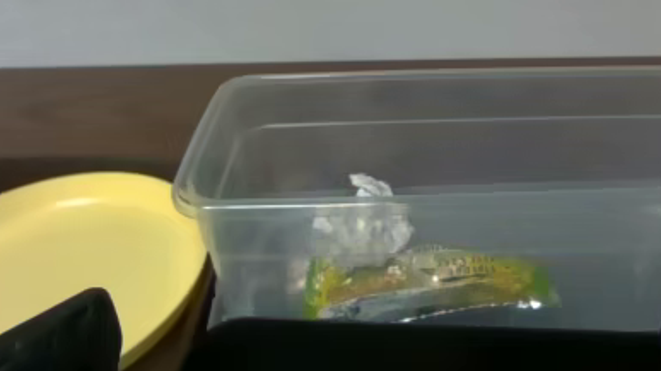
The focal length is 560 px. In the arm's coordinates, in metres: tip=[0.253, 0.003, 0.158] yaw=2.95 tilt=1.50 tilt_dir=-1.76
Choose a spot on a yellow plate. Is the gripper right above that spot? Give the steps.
Yellow plate: at (74, 233)
Going straight down, the gripper lands: below the image
Gap right in the image ~ -0.211 m
Gap up in the image ~ 0.222 m
Image right, in the arm's axes = (cos(yaw), sin(yaw)) = (cos(2.95), sin(2.95)) = (-0.982, 0.190)
Image up, in the arm's axes = (-sin(yaw), cos(yaw)) = (-0.190, -0.982)
Move = gap right * image right + gap up * image up = -0.211 * (-0.982, 0.190) + 0.222 * (-0.190, -0.982) = (0.165, -0.258) m
Goal = tip + move = (0.253, 0.003) + (0.165, -0.258) = (0.418, -0.255) m
Length of the move = sqrt(0.165**2 + (-0.258)**2) = 0.306 m
Lined up (within 0.02 m)? 0.306 >= 0.02, so no
